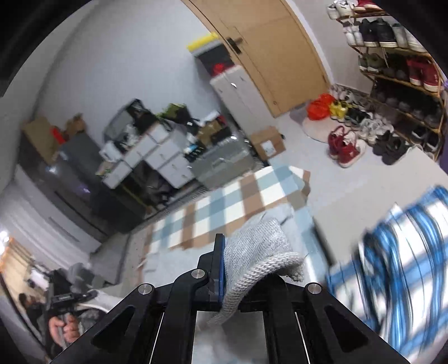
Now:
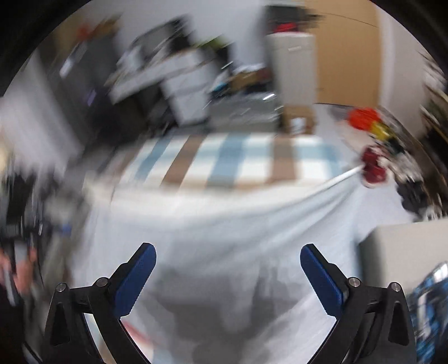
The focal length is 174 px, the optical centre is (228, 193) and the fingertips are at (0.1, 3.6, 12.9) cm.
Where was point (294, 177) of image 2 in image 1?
[263, 207]
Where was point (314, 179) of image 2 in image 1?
[275, 201]
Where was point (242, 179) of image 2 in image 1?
[230, 222]
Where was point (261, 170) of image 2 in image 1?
[240, 211]
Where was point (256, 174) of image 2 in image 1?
[237, 216]
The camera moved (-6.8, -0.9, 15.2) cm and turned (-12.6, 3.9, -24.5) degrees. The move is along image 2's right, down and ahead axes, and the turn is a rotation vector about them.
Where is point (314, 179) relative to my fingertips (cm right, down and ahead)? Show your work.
Match in image 1: (275, 201)
Lens distortion: too large to triangulate
Depth by eye: about 31.3 cm
Right of the camera: about 17.1 cm
Down from the camera: about -2.8 cm
Offset = (right, down, depth) - fingertips = (17.1, -2.8, 31.3) - (0.1, 3.6, 12.9) = (17.0, -6.4, 18.4) cm
Between the fingers? no
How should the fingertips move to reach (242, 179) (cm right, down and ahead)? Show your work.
Match in image 1: (230, 222)
Lens distortion: small
With the camera's turn undone = (230, 222) rotated by (12.6, -3.9, 24.5) degrees = (214, 180)
Shift in x = 214 - 242 = -28 px
Pixels from centre = 214 - 228 = -14 px
Depth = (focal length * move right - pixels from centre * move ahead) / shift = (174 * (-6.8) - (-14) * 15.2) / (-28) = (-1183.2 - (-212.8)) / (-28) = -970.4 / (-28) = 34.7 cm
Right of the camera: about 2.9 cm
Down from the camera: about -2.9 cm
Offset = (right, down, depth) - fingertips = (2.9, -2.9, 34.7) - (0.1, 3.6, 12.9) = (2.8, -6.5, 21.8) cm
Between the fingers? no
